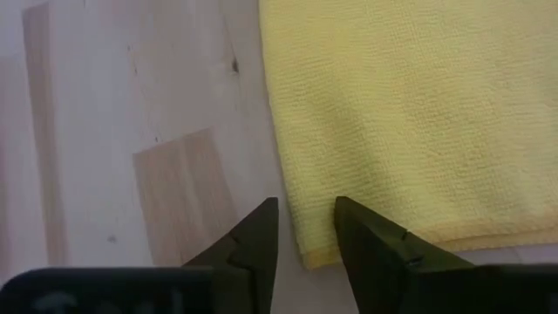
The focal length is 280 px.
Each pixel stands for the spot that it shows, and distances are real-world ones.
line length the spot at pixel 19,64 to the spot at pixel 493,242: 0.218 metres.
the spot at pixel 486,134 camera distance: 0.105 metres.
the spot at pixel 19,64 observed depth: 0.135 metres.
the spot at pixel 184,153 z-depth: 0.119 metres.
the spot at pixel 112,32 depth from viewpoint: 0.135 metres.
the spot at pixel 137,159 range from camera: 0.120 metres.
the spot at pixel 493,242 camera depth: 0.100 metres.
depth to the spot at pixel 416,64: 0.116 metres.
